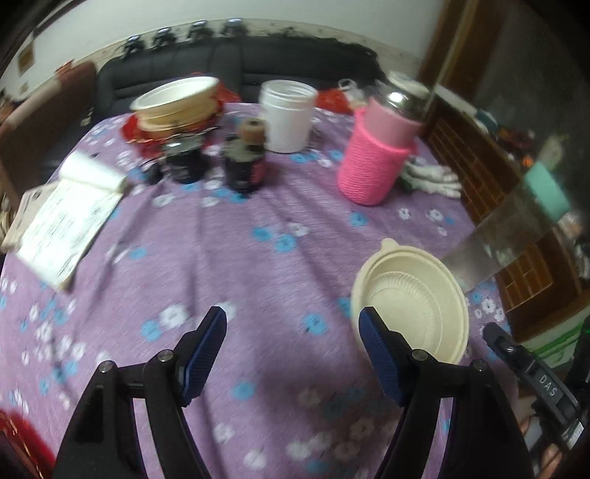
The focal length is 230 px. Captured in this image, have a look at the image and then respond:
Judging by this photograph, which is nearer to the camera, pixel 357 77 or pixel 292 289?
pixel 292 289

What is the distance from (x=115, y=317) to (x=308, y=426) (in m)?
0.217

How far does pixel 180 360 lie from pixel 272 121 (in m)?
0.329

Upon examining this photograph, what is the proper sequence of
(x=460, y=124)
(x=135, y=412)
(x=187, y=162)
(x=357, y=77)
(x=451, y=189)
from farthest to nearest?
1. (x=357, y=77)
2. (x=460, y=124)
3. (x=451, y=189)
4. (x=187, y=162)
5. (x=135, y=412)

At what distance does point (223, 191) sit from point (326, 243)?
15.1 centimetres

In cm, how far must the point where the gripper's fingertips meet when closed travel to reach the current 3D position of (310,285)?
10.1

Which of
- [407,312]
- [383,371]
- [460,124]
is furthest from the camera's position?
[460,124]

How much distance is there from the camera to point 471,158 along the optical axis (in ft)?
2.332

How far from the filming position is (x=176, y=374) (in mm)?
65

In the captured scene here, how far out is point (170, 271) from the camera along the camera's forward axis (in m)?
0.213

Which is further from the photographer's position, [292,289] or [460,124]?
[460,124]

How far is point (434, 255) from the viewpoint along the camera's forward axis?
279 mm

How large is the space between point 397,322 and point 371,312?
5.83 inches

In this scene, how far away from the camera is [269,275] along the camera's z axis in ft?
0.753

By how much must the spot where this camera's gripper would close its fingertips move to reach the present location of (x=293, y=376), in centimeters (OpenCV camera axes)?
(0.1, 7.9, 5.1)

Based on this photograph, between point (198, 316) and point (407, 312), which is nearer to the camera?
point (198, 316)

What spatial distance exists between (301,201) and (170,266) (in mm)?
180

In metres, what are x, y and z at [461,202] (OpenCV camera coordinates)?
(0.340, -0.094, 0.358)

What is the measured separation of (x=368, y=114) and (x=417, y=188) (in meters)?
0.195

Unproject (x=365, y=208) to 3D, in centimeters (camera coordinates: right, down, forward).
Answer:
(10.5, -5.8, 31.0)

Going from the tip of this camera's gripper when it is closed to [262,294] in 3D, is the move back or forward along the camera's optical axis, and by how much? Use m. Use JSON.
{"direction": "forward", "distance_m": 0.087}

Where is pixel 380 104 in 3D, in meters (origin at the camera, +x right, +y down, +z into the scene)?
(0.098, -0.160, 0.200)

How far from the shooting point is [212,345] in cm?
9.2

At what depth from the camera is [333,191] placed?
0.317 meters

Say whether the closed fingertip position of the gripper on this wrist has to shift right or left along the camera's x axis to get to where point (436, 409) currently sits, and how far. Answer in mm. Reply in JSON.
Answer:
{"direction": "right", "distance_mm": 43}

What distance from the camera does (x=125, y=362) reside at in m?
0.155

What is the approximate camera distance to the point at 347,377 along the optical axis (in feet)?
0.612
